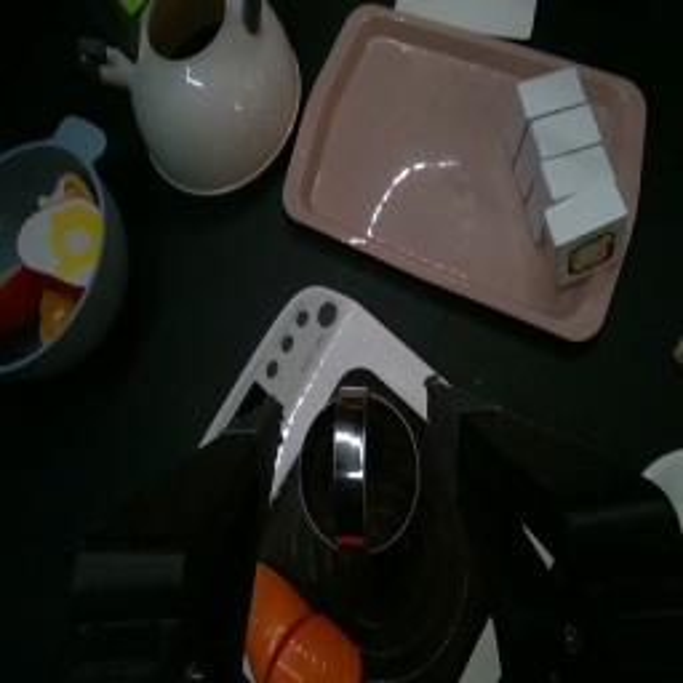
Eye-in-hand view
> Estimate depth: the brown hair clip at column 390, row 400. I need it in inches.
There isn't a brown hair clip in this view.
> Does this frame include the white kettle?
Yes.
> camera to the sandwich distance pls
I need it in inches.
This photo doesn't show any sandwich.
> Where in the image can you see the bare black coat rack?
I can't spot any bare black coat rack.
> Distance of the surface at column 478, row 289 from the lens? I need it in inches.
Close to 9.9 inches.
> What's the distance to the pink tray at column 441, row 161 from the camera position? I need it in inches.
Around 11.0 inches.
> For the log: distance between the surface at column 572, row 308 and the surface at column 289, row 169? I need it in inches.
Somewhere around 7.5 inches.
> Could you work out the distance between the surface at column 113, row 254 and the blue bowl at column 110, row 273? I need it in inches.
About 0.3 inches apart.
